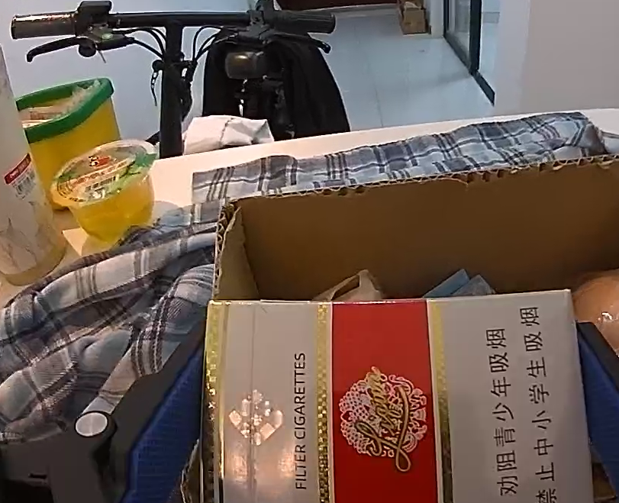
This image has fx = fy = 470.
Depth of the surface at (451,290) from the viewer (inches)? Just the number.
8.2

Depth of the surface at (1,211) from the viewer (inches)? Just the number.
11.2

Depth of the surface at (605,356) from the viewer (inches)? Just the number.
3.3

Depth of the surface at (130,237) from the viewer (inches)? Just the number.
12.9

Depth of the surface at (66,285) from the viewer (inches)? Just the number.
10.7

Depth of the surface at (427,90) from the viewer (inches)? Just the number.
88.9

